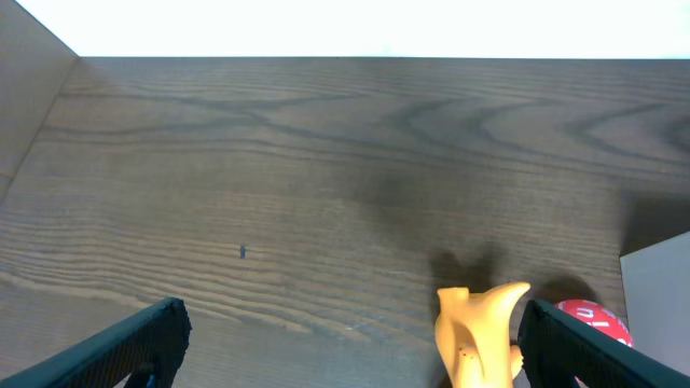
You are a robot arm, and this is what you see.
**Question:** Please verify whether the lens is less than 70 cm from the surface at [100, 315]. Answer yes or no.
**Answer:** Yes.

**Question:** Tell me the distance from the viewpoint to the surface at [79, 19]. (Unit: cm) Use a full sentence.
**Answer:** Looking through the camera, the surface at [79, 19] is about 48.5 cm away.

**Question:** Distance from camera to the surface at [128, 199]: does it exceed 100 cm? Answer yes or no.
**Answer:** No.

**Question:** From the surface at [391, 302], how far is the surface at [242, 123]? (Unit: cm) Reply in plain English.
**Answer:** Straight-line distance, the surface at [391, 302] to the surface at [242, 123]: 29.4 cm.

**Question:** What distance separates the surface at [391, 302] from the camera? (Unit: cm) Use a full sentence.
**Answer:** The surface at [391, 302] appears at a camera distance of 34.7 cm.

**Question:** Depth of the surface at [636, 310] from the viewer? (Unit: cm) Use a full sentence.
**Answer:** From the lens, the surface at [636, 310] is about 29.5 cm away.

**Question:** how far away is the surface at [136, 50] from the camera in this shot
(Unit: cm) Use a full sentence.
**Answer:** The picture puts the surface at [136, 50] at a depth of 52.8 cm.

**Question:** How far away from the viewer does the surface at [242, 123] sit? (Unit: cm) Use a full sentence.
**Answer:** The surface at [242, 123] has a depth from the camera of 46.1 cm.

